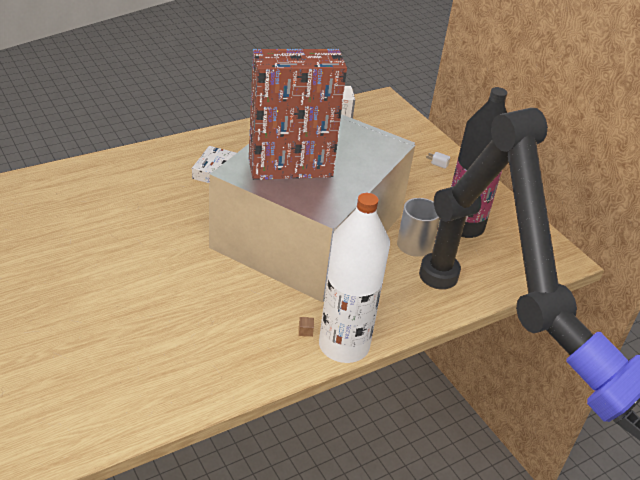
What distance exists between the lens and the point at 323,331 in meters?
1.345

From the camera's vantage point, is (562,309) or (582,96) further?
(582,96)

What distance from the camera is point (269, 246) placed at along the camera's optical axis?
1.452 meters

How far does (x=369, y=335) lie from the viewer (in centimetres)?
133.8

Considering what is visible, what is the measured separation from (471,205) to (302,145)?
30.9cm

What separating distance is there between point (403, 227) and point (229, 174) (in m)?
0.354

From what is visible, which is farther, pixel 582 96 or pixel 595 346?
pixel 582 96

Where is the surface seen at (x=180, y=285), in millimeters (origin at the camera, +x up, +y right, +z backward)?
(-82, -250, -1459)

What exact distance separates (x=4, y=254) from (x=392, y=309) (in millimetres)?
711

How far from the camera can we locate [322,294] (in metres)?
1.447

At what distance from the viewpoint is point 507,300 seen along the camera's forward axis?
1508 millimetres

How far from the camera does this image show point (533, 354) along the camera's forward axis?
2.125m

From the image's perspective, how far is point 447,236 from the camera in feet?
4.749

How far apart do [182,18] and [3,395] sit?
3308mm

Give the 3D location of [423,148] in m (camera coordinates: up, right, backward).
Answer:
(0.211, 0.238, -1.873)

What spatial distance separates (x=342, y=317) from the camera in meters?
1.290

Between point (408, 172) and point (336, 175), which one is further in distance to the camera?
point (408, 172)
